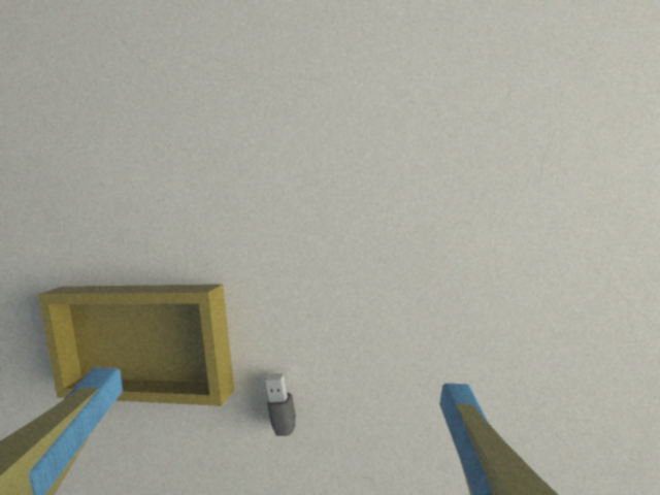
### Tell me how far into the scene the plug at (281, 405) sits, measured from the camera. Give it in cm. A rough figure will do.
21cm

### What distance separates point (332, 400) from the camera in cm? A rough figure will do.
22cm

### What is the distance between the camera and the tray at (141, 340) in cm? A rough figure will do.
23cm

